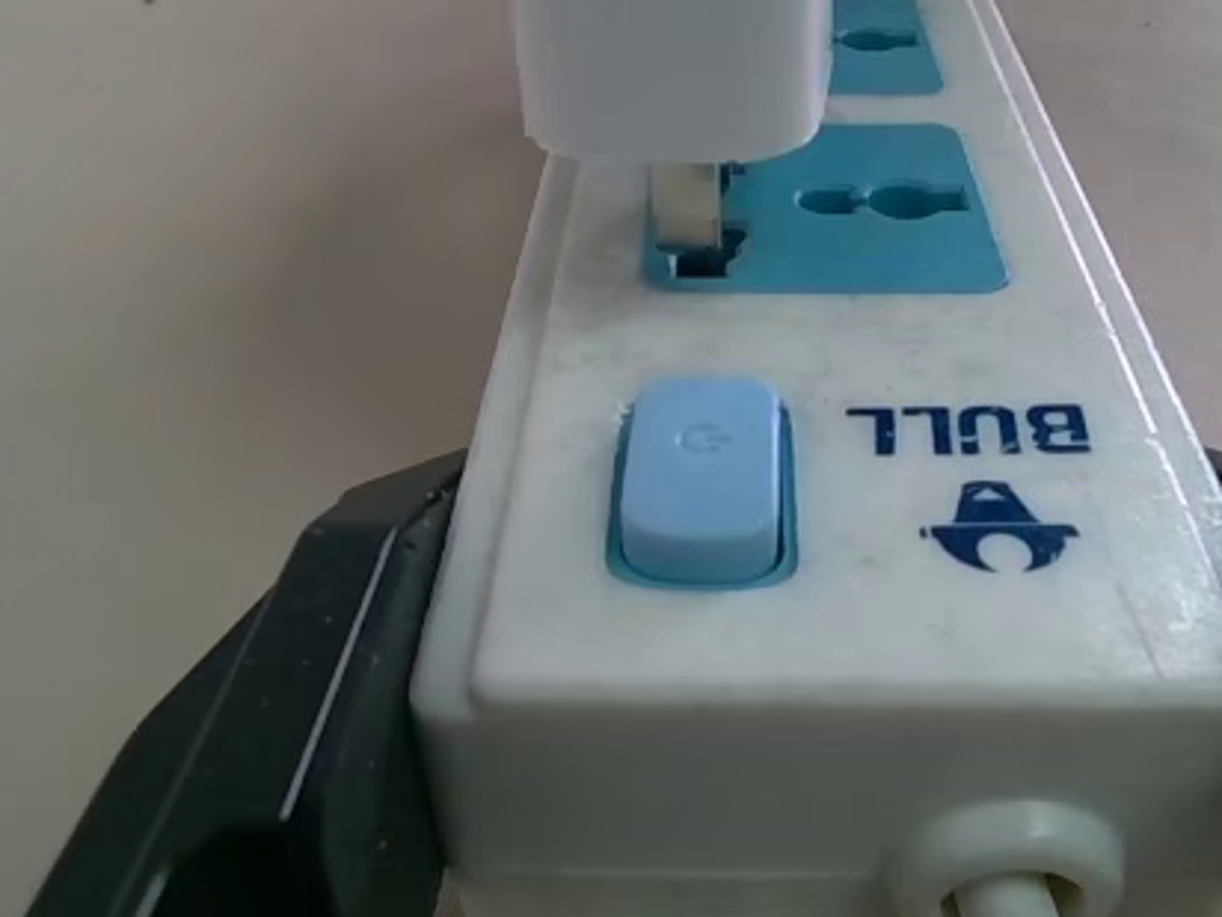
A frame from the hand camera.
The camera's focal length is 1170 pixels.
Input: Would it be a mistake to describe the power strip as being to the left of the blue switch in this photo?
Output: yes
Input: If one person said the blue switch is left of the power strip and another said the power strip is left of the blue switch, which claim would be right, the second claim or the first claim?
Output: the first claim
